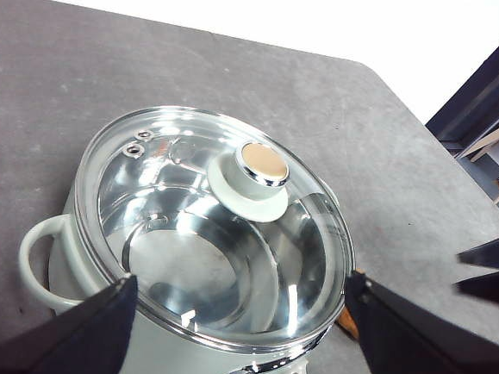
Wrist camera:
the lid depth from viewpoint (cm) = 44
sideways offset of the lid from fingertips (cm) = 4 left
